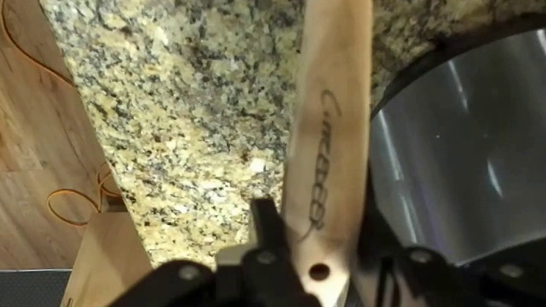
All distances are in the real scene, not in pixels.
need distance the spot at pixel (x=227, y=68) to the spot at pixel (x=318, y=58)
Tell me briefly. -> Roughly 252 millimetres in a straight line.
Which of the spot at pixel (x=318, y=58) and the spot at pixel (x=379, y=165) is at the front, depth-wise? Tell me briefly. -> the spot at pixel (x=318, y=58)
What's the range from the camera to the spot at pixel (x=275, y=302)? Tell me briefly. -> 101 millimetres, roughly.
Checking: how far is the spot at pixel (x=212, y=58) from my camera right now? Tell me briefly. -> The camera is 388 millimetres from the spot at pixel (x=212, y=58).
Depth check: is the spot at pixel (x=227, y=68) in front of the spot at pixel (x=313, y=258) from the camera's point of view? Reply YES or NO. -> NO
